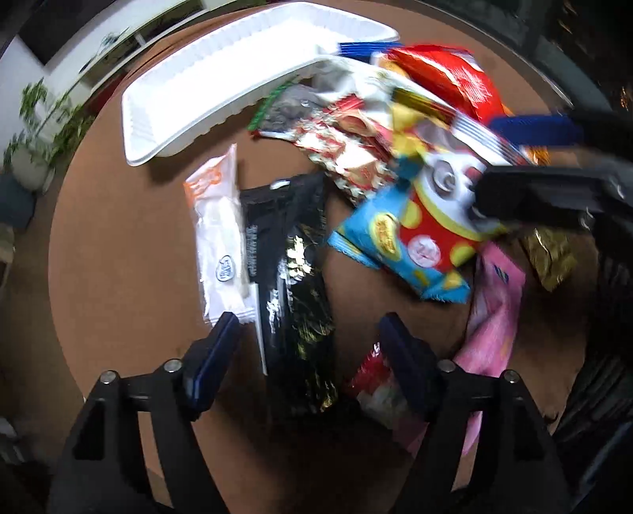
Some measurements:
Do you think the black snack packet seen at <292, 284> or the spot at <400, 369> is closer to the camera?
the spot at <400, 369>

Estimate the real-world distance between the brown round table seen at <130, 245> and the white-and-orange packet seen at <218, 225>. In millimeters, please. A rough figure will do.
83 millimeters

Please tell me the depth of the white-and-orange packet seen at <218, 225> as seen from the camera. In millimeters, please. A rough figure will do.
135 millimeters

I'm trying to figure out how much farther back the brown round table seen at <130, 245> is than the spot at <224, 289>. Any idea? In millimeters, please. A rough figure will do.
22 millimeters

